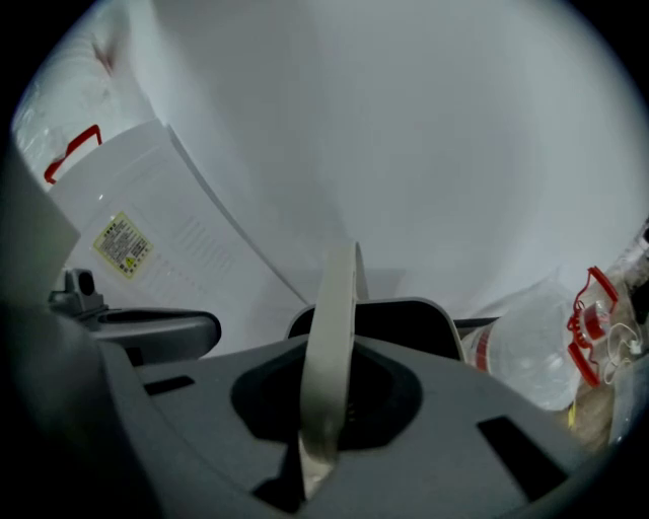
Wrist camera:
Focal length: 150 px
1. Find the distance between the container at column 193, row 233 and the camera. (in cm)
19.9 cm
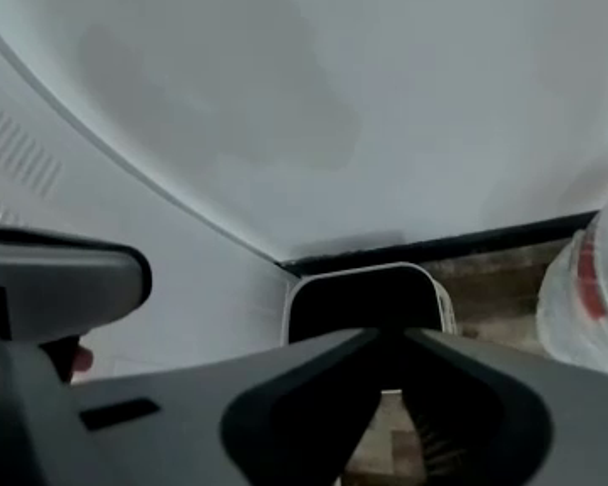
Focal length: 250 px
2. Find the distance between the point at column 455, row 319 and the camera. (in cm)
43.9 cm
